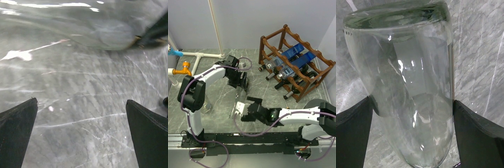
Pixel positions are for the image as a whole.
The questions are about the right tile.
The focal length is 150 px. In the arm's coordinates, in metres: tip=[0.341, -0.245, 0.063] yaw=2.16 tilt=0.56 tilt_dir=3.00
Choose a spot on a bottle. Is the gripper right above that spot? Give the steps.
Bottle: pixel (409, 70)
Going straight down, the gripper lands at: (414, 102)
Error right in the image ≈ -0.007 m
Error up in the image ≈ 0.038 m
Image right, in the arm's axes = (cos(yaw), sin(yaw)) = (cos(2.16), sin(2.16)) = (-0.556, 0.831)
Image up, in the arm's axes = (-sin(yaw), cos(yaw)) = (-0.831, -0.556)
Move = error right × image right + error up × image up = -0.007 × (-0.556, 0.831) + 0.038 × (-0.831, -0.556) = (-0.028, -0.027) m
Target = tip + move = (0.341, -0.245) + (-0.028, -0.027) = (0.313, -0.272) m
Length of the move = √((-0.028)² + (-0.027)²) = 0.039 m
Lined up (within 0.02 m)? 0.039 ≥ 0.02, so no
